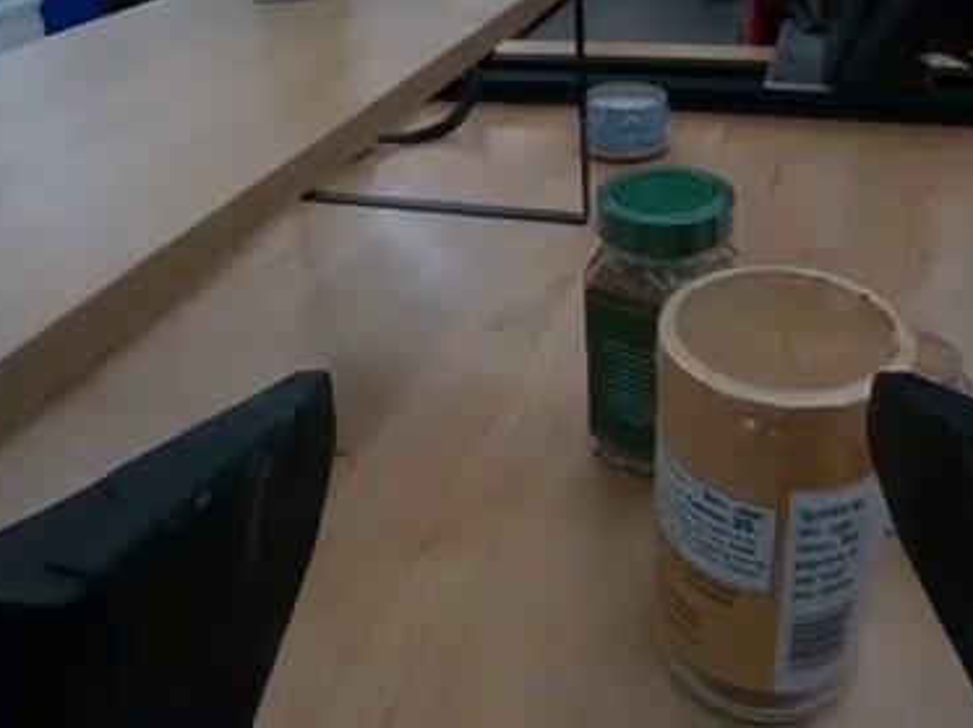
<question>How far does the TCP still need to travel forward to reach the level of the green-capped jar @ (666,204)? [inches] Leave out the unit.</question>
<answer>6.6</answer>
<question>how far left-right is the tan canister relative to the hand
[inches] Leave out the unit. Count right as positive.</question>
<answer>2.1</answer>
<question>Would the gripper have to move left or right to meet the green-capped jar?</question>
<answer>right</answer>
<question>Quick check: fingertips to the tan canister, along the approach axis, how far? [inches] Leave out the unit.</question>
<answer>3.9</answer>
